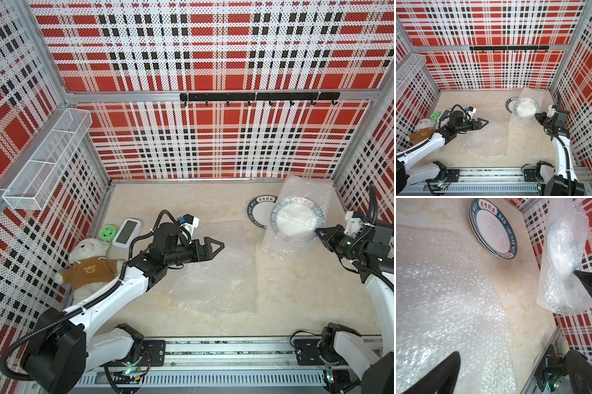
Looking at the spot at pixel (469,269) and the dinner plate at pixel (493,230), the one further back is the dinner plate at pixel (493,230).
Looking at the spot at pixel (442,258) and the spot at pixel (444,379), the one further back is the spot at pixel (442,258).
Looking at the spot at pixel (452,338) and the spot at pixel (533,262), the one further back is the spot at pixel (533,262).
Looking at the spot at pixel (491,227) and the spot at pixel (473,208), the one further back is the spot at pixel (491,227).
The 3D distance between the spot at pixel (473,208) and the spot at pixel (452,338) comes to 342 mm.
In the real scene, the dinner plate at pixel (493,230) and the spot at pixel (444,379) are separated by 433 mm, point to point.
